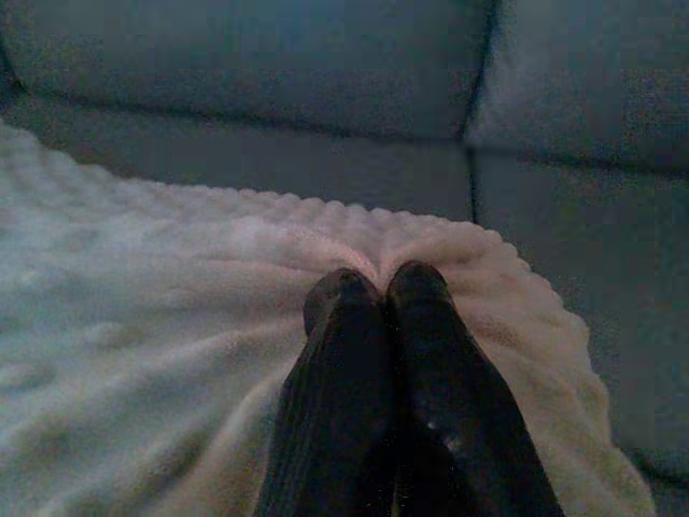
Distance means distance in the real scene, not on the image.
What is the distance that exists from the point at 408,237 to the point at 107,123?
1.258 ft

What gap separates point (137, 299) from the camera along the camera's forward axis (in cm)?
10.1

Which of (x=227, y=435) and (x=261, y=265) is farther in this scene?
(x=261, y=265)

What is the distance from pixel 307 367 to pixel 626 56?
1.390 ft

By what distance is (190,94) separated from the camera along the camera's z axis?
0.414 m

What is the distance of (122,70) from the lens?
41.0 centimetres

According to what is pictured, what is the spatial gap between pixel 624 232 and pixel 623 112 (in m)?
0.112

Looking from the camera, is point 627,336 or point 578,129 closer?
point 627,336

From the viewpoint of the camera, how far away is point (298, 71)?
0.398 metres

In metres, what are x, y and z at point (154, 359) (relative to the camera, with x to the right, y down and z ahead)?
(-0.040, 0.022, 0.091)

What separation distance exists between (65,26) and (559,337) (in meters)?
0.481

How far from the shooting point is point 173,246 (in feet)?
0.372

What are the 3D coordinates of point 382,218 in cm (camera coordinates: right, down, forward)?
(1.2, -1.1, 13.6)

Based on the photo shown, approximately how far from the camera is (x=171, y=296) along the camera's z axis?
4.02 inches

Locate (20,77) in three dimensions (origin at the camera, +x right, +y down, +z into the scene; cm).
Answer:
(-31.9, -17.4, 42.7)

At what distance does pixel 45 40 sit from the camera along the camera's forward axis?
40.6 cm

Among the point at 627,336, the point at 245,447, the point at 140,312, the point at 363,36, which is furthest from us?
the point at 363,36

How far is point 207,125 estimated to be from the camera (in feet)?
1.315

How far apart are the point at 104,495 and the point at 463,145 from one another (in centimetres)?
40.8

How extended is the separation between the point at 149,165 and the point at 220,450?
348 millimetres

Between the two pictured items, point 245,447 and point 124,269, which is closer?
point 245,447

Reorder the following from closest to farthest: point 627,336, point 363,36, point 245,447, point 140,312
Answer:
point 245,447
point 140,312
point 627,336
point 363,36

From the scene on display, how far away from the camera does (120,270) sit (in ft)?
0.349
